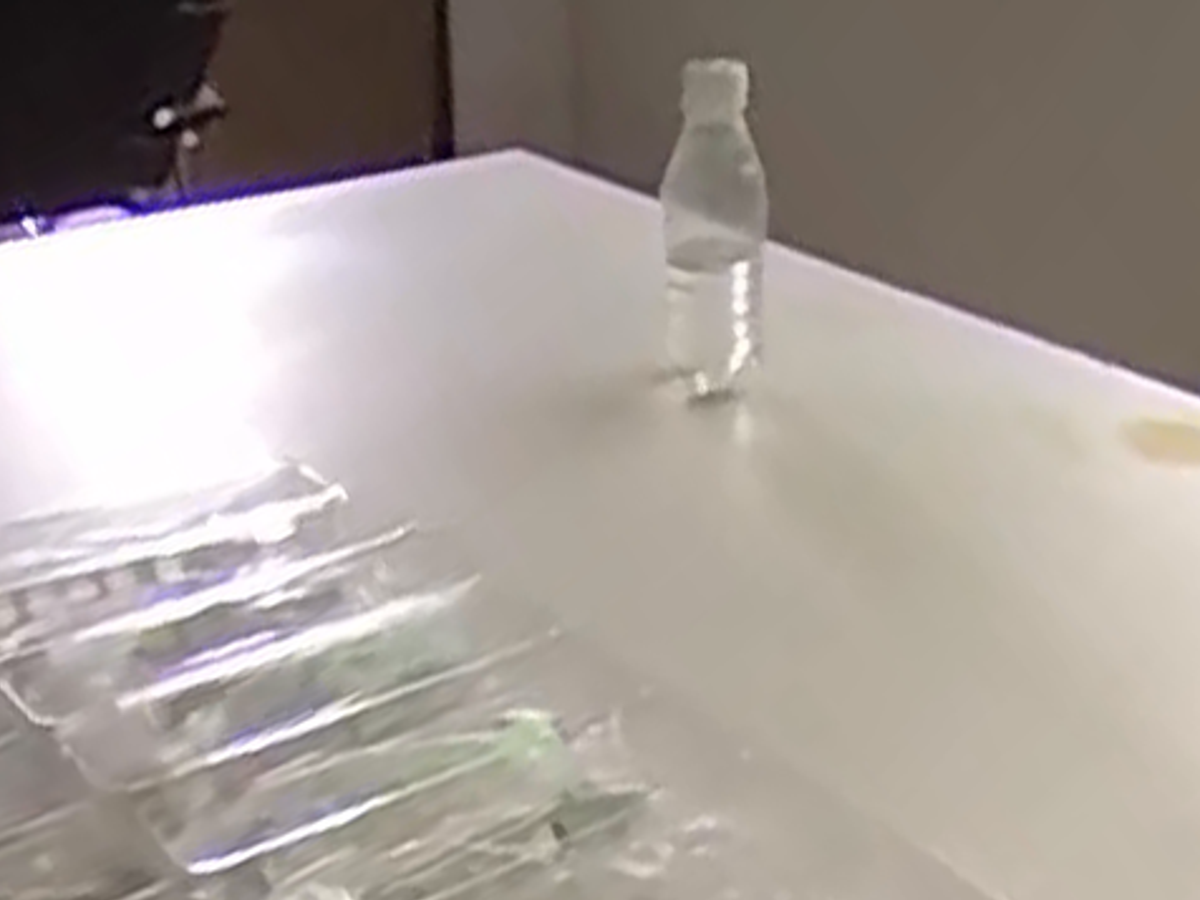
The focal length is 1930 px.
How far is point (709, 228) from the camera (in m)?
0.984
